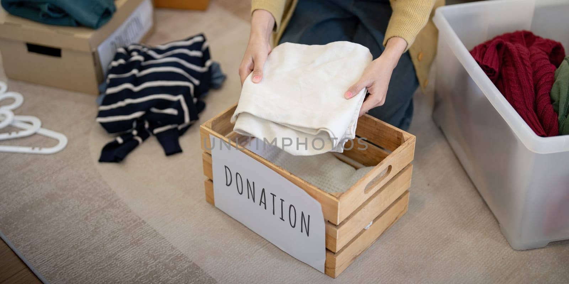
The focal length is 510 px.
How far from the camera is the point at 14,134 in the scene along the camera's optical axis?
1338 millimetres

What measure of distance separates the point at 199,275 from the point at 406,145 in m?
0.48

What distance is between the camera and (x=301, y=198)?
92 centimetres

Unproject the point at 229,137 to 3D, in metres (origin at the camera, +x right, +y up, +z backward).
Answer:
(-0.12, 0.01, -1.12)

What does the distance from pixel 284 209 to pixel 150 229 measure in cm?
33

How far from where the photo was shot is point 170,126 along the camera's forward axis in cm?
135

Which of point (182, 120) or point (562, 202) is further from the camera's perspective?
point (182, 120)

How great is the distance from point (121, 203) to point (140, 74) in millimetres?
406

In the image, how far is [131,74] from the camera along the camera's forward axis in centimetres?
140

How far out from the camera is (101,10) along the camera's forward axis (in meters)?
1.41

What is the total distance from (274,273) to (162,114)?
0.56 metres

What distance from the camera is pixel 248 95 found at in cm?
95

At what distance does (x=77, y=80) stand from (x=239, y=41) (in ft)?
1.77

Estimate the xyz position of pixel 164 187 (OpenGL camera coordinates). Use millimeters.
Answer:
(-286, -108, -1211)

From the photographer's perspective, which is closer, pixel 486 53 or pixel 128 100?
pixel 486 53

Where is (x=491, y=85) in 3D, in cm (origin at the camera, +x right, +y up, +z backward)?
(41, 11, -102)

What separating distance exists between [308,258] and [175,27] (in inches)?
43.7

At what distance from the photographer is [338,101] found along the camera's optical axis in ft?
3.02

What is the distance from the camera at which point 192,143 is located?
1341 mm

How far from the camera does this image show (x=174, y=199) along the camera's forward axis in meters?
1.18

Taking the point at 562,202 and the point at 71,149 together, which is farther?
the point at 71,149
